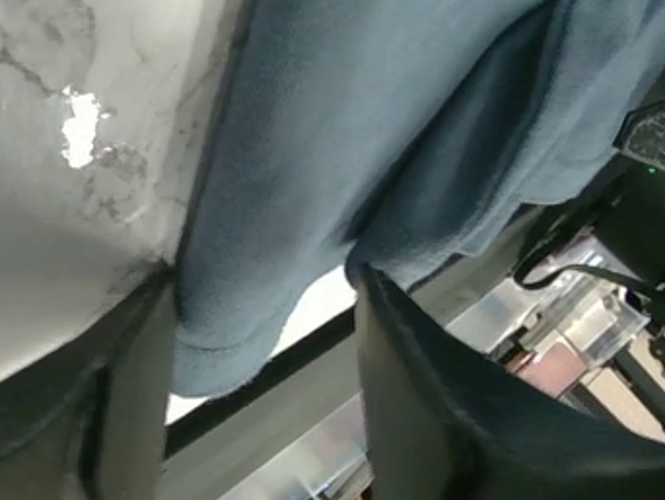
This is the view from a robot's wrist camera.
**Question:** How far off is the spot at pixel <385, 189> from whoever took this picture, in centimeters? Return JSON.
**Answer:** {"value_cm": 18}

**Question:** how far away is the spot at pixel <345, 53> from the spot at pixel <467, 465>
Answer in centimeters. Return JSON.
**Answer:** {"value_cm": 6}

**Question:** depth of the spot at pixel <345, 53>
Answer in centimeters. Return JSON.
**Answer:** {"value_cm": 11}

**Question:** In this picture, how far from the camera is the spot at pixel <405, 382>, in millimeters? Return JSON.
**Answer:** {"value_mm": 94}

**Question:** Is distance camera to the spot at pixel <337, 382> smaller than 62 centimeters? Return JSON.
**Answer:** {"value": true}

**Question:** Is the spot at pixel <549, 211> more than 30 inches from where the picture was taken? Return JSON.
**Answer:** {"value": false}

